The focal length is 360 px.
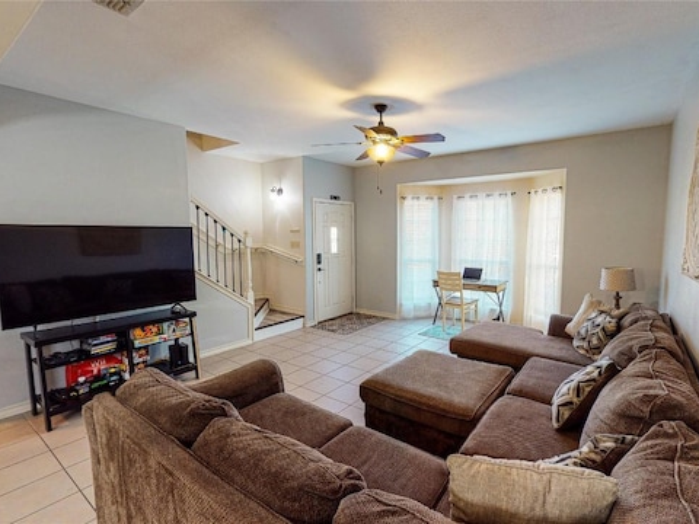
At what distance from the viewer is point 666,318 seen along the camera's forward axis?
8.52 ft

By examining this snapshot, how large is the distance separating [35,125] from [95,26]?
160 centimetres

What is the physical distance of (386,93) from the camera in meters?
3.00

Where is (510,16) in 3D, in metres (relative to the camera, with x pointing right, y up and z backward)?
(0.87, 1.31, -1.83)

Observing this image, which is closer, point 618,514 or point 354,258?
point 618,514

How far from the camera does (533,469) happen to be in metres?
0.96

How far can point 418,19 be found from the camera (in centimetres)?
192

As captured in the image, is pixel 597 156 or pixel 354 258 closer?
pixel 597 156

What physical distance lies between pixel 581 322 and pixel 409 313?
10.4ft

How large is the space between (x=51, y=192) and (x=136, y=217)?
2.09ft

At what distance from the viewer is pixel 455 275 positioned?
4.99 metres

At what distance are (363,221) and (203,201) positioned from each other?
2.52 meters

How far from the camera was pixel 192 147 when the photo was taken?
220 inches

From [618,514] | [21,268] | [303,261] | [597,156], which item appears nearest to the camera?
[618,514]

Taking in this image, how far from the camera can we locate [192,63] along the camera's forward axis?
8.63 ft

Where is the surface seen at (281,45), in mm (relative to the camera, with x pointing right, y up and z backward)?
(-400, 1344, -2311)

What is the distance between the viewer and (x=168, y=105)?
3505mm

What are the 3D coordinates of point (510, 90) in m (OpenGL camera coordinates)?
(1.31, 1.39, -2.77)

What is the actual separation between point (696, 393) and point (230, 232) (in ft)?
15.4

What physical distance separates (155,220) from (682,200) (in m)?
4.82

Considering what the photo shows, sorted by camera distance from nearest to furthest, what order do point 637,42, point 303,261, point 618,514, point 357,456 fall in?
point 618,514, point 357,456, point 637,42, point 303,261

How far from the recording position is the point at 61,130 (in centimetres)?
346

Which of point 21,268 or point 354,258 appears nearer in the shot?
point 21,268
